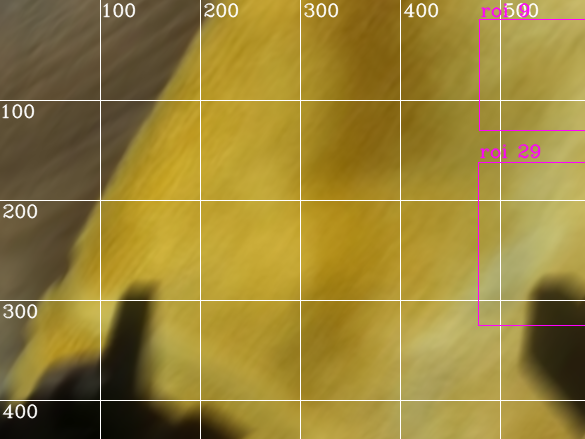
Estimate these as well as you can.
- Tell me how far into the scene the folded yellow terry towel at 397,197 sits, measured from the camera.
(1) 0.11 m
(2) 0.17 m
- 2
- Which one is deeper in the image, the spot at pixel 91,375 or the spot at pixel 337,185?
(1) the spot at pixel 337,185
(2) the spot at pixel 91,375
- 1
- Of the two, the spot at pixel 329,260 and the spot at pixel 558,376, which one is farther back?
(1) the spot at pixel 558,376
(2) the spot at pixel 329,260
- 2
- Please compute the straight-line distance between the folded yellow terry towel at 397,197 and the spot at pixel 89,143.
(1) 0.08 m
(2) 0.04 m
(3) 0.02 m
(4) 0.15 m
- 1
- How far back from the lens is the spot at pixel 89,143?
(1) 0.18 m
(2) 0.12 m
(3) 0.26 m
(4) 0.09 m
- 1
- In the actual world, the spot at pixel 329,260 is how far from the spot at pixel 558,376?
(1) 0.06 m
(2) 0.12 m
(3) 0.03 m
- 1
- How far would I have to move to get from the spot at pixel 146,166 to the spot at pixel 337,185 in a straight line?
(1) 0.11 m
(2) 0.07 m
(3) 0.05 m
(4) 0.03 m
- 3
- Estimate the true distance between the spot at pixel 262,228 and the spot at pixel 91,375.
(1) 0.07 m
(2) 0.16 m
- 1
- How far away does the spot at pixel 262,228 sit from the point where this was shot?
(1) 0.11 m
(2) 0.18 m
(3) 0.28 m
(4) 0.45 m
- 2
